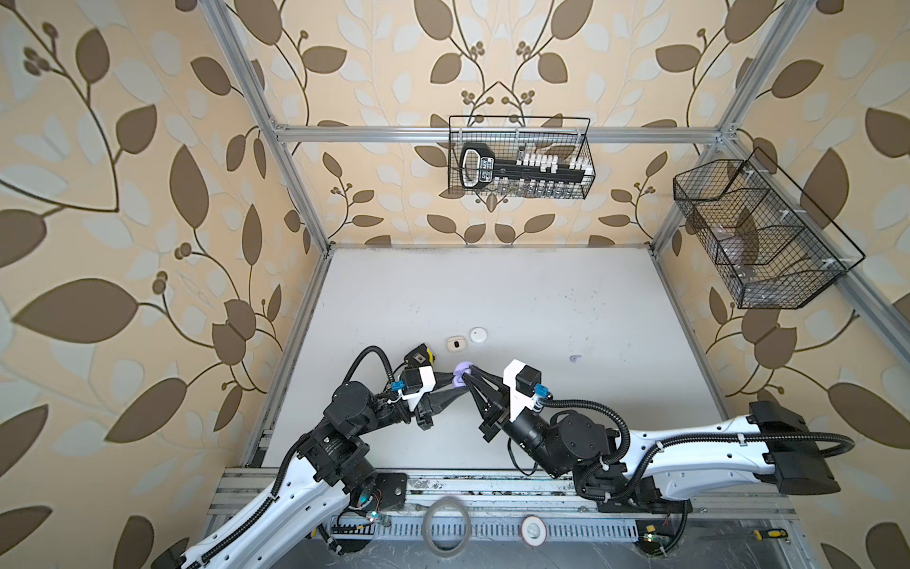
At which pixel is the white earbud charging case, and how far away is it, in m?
(478, 334), 0.984 m
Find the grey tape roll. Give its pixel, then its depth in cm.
(441, 501), 70.5 cm
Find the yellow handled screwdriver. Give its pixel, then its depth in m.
(759, 535), 0.694 m
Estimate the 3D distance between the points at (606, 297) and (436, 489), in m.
0.724
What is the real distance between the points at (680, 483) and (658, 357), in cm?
42.4
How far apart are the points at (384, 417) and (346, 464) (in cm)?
8.6
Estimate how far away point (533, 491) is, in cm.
76.3
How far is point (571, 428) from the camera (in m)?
0.465
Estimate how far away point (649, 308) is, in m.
1.065
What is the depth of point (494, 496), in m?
0.759
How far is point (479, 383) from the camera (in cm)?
55.9
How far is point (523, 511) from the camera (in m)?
0.736
